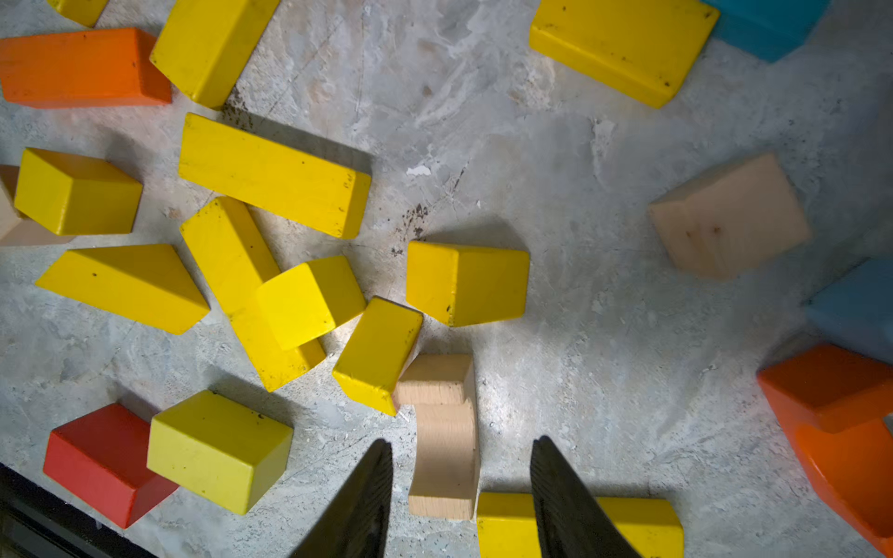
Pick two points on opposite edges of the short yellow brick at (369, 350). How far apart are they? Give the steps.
Real size ≈ 2.9 cm
Opposite edges: (348, 342), (406, 364)
Size in the image = √((406 − 348)² + (364 − 342)²) = 62 px
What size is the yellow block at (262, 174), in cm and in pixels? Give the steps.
Real size ≈ 9.1 cm
Opposite edges: (182, 146), (364, 210)
Size in the image = √((364 − 182)² + (210 − 146)²) = 193 px
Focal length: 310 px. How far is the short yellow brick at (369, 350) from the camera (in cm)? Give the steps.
Depth = focal length × real size ÷ size in the image = 310 × 2.9 ÷ 62 = 14.5 cm
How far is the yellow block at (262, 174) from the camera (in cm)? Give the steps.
Depth = focal length × real size ÷ size in the image = 310 × 9.1 ÷ 193 = 14.6 cm
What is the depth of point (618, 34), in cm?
11.7
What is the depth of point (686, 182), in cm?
12.6
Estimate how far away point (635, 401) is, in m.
0.146
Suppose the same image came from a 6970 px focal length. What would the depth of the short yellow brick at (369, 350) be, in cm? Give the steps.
Depth = focal length × real size ÷ size in the image = 6970 × 2.9 ÷ 62 = 326.0 cm
